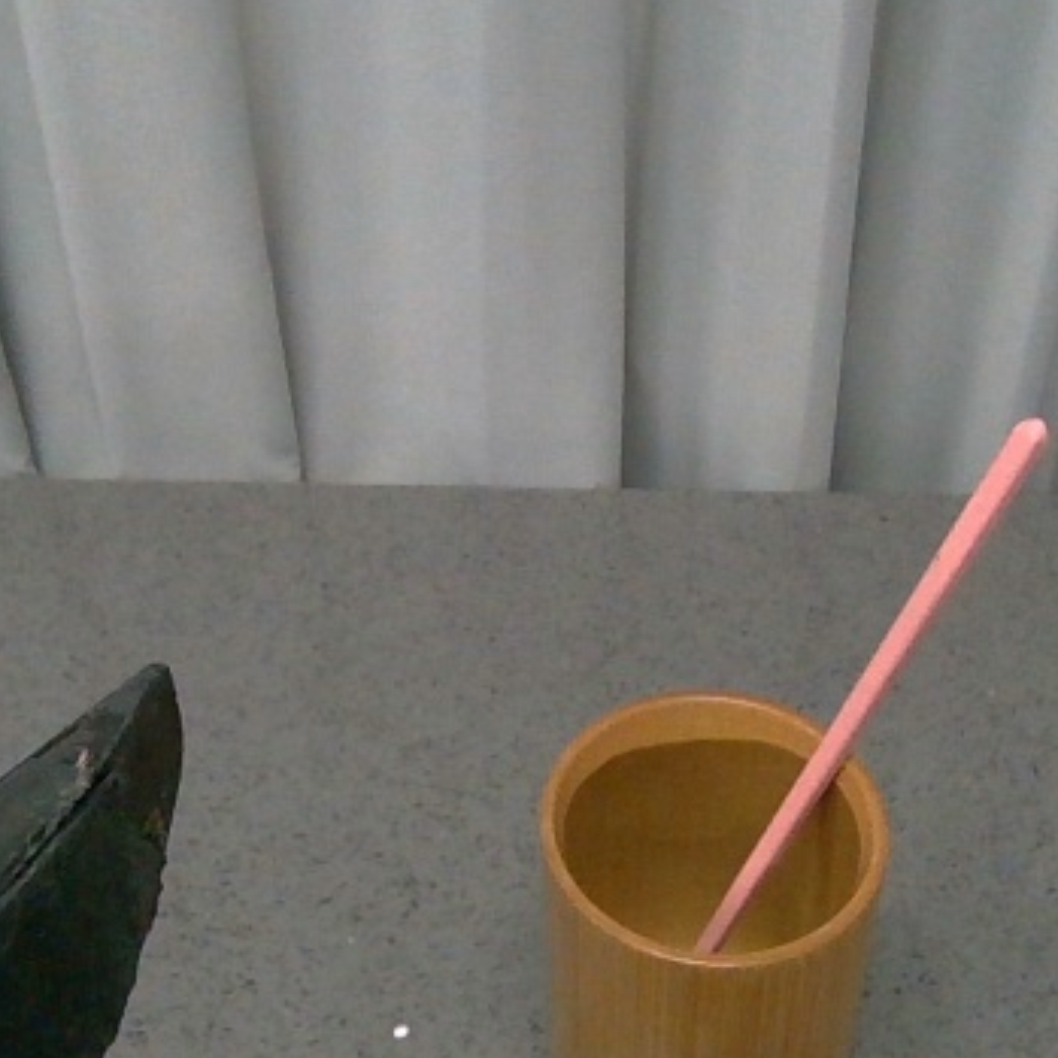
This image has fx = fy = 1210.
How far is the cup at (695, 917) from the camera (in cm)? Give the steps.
Real size ~ 7.3 cm
Endpoints: (550, 917), (871, 917)
Size in pixels = 871 - 550 = 321 px
Distance from the camera = focal length * real size / size in pixels = 1210 * 7.3 / 321 = 27.5 cm
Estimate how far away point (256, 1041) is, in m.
0.372
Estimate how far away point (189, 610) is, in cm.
54.8
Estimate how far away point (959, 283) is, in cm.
61.1
